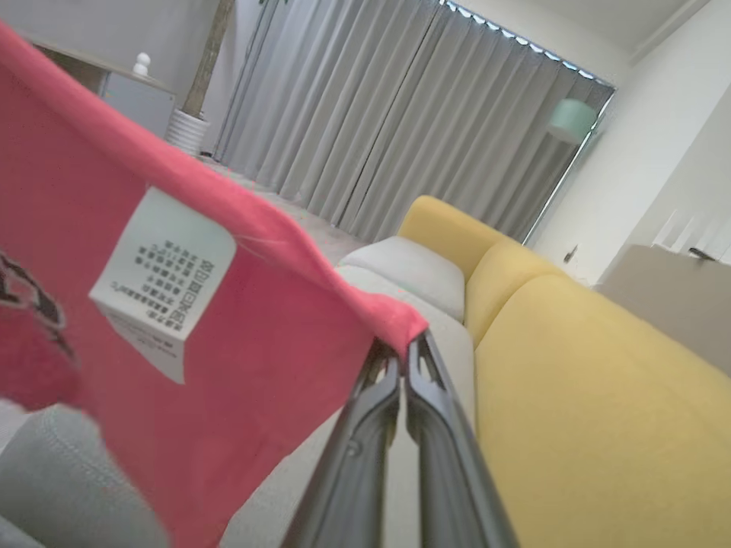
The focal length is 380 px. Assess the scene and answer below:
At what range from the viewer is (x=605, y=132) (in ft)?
8.061

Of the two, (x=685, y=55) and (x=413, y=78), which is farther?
(x=413, y=78)

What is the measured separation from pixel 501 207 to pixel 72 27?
9.976 feet

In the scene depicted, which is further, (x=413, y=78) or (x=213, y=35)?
(x=413, y=78)

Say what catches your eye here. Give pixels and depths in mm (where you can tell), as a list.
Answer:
- white care label [163, 282]
- grey cushion [405, 275]: 1560 mm
- garment [269, 304]
- yellow sofa [634, 396]: 416 mm

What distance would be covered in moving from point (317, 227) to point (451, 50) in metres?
1.792

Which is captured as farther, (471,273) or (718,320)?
(471,273)

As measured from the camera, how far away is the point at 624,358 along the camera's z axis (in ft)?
1.636

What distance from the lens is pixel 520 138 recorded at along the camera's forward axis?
3.057 m

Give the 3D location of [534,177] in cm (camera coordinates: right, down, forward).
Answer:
(140.3, -80.3, 307.2)

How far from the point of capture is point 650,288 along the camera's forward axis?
101.9cm

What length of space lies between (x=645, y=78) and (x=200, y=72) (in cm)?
299.6

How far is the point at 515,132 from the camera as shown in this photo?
3059 millimetres

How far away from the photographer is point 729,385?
0.420 metres

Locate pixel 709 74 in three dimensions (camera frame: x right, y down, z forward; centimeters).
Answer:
(132.9, -78.0, 135.1)

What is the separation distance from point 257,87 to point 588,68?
2764 mm

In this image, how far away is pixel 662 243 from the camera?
3.938 ft

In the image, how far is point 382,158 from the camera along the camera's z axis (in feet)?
11.047
